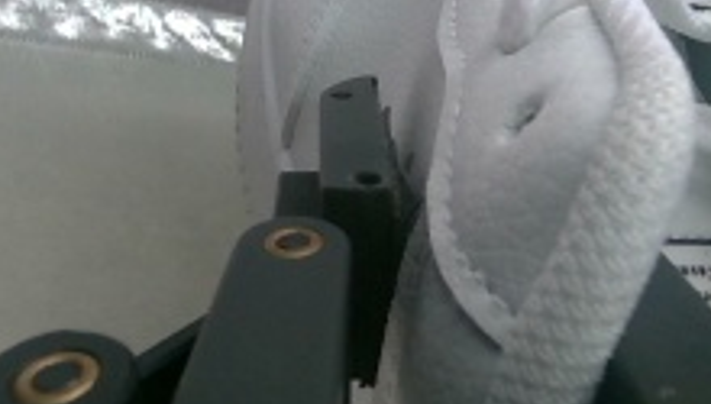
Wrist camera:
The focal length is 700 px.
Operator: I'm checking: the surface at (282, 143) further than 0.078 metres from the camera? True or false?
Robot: True.
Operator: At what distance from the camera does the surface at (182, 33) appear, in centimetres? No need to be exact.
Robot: About 27 centimetres.
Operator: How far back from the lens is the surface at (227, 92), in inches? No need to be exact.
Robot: 11 inches from the camera.
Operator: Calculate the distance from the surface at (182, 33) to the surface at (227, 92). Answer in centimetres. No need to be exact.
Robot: Roughly 3 centimetres in a straight line.
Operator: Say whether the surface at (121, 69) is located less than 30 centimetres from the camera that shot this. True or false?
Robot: True.
